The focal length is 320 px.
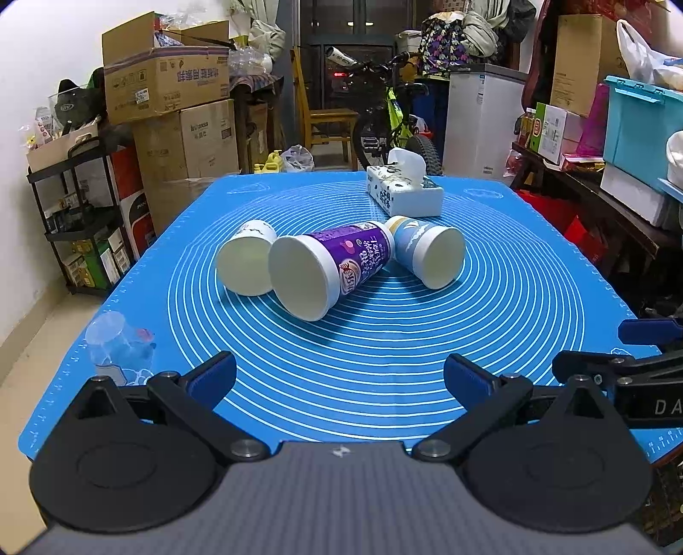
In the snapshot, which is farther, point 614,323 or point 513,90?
point 513,90

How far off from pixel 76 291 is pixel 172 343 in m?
1.173

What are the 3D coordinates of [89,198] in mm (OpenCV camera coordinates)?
(-1003, -315, 939)

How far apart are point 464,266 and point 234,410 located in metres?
0.310

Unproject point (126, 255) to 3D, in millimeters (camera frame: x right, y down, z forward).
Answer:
(-854, -88, 1048)

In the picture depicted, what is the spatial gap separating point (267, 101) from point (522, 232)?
1.688 m

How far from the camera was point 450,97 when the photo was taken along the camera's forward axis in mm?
1743

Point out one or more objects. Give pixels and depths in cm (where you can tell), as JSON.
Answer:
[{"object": "light blue cup", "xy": [427, 250], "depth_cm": 30.8}, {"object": "purple printed cup", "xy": [337, 263], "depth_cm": 27.6}, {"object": "bicycle", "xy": [397, 120]}, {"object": "clear plastic cup", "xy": [118, 342]}, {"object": "tissue box", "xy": [404, 190], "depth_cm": 46.3}, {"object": "white cup", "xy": [248, 261], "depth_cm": 31.0}]

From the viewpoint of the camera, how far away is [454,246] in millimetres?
327

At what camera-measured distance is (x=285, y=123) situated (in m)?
2.130

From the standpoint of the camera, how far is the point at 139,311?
304 mm

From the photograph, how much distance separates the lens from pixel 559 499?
36 millimetres

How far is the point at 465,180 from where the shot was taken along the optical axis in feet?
2.215

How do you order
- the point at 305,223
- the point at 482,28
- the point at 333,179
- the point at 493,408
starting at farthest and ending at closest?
the point at 482,28 > the point at 333,179 > the point at 305,223 > the point at 493,408

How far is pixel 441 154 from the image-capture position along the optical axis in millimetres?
2092

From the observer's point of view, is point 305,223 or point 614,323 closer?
point 614,323

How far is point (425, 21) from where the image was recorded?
1697 mm

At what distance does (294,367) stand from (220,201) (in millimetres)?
421
